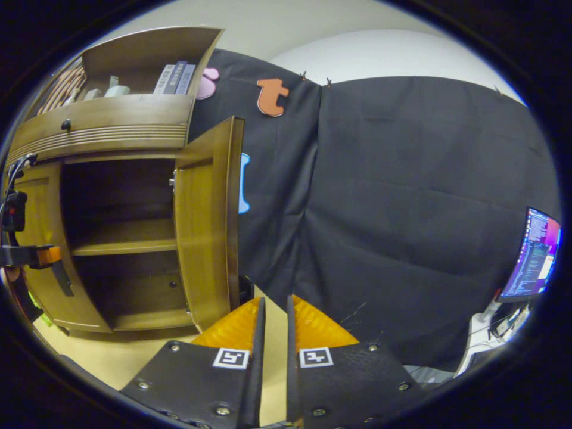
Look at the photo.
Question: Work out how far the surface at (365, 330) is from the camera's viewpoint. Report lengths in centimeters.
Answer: 57.3

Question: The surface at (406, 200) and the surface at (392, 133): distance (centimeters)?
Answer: 28.6

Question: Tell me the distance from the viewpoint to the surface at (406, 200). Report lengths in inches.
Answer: 21.0

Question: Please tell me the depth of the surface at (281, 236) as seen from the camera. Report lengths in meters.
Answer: 0.874

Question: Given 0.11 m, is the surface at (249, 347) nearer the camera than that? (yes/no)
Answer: yes

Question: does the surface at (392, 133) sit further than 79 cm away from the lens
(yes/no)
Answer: no

